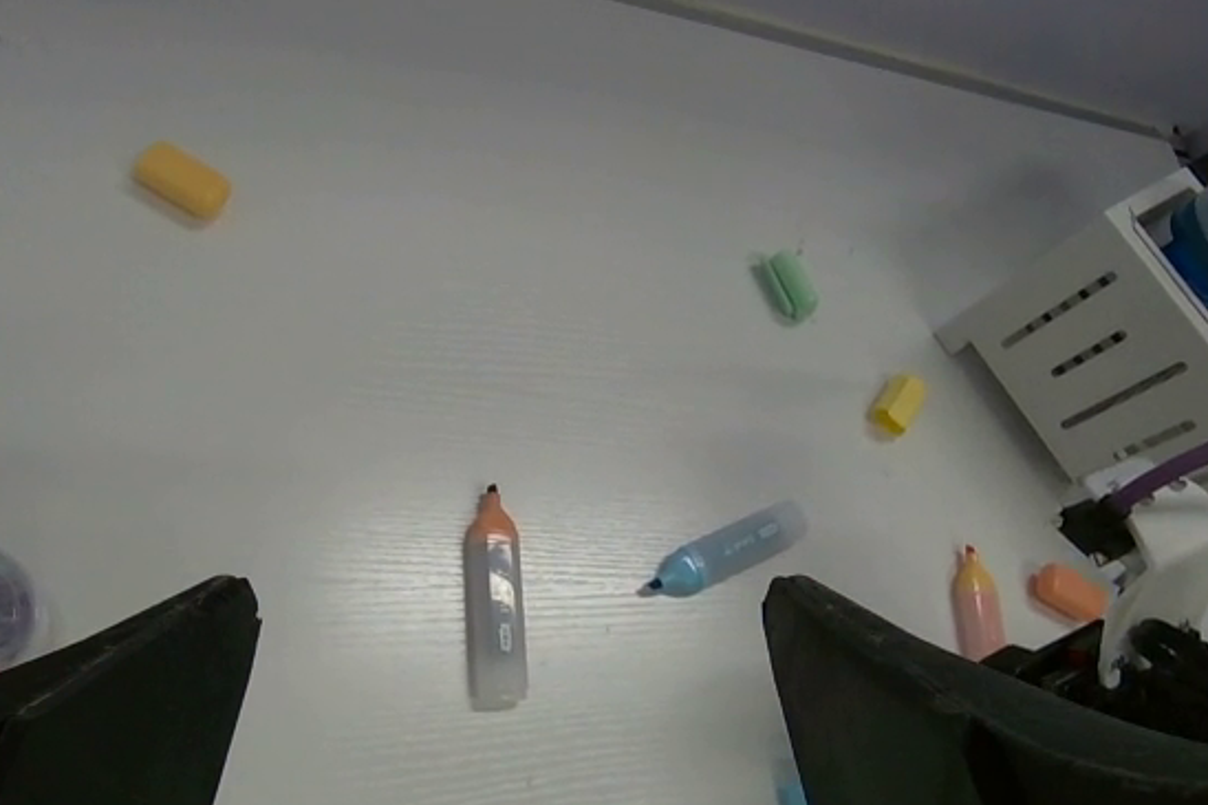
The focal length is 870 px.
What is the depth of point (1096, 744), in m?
0.074
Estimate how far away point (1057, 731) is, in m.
0.079
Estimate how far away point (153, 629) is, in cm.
11.5
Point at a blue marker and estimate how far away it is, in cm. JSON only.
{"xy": [724, 552], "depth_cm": 43.9}
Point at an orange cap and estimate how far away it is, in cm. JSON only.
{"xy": [1070, 594], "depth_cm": 50.7}
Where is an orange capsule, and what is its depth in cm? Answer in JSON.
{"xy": [186, 177], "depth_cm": 40.8}
